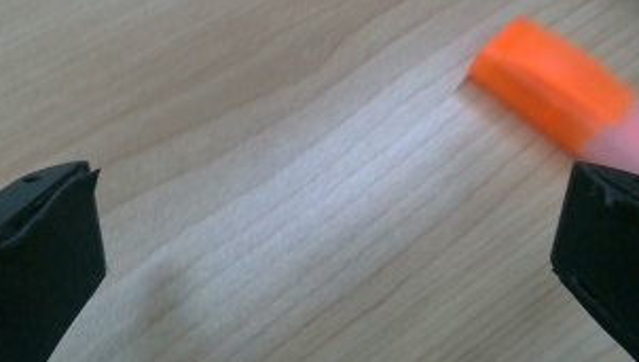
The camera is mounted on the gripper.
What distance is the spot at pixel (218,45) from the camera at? 14.7 centimeters
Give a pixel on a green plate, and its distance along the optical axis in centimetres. I can't tell, because I don't see any green plate.
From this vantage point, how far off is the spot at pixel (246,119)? 13.6 centimeters
